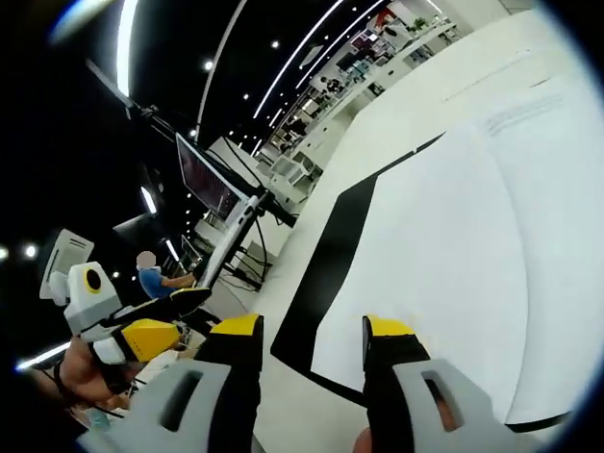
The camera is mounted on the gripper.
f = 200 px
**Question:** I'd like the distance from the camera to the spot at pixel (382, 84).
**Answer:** 1.66m

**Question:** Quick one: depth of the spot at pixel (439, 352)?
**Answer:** 0.08m

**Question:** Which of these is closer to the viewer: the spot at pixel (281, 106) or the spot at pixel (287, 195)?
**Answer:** the spot at pixel (287, 195)

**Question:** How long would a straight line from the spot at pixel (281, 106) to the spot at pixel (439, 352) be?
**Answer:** 6.04m

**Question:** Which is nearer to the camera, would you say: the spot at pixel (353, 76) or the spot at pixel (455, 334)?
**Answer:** the spot at pixel (455, 334)

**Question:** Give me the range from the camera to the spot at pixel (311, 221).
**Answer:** 0.46m

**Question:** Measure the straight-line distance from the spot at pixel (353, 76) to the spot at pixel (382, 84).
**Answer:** 3.33m

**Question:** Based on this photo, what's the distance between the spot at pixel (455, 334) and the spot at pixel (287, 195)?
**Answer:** 3.70m

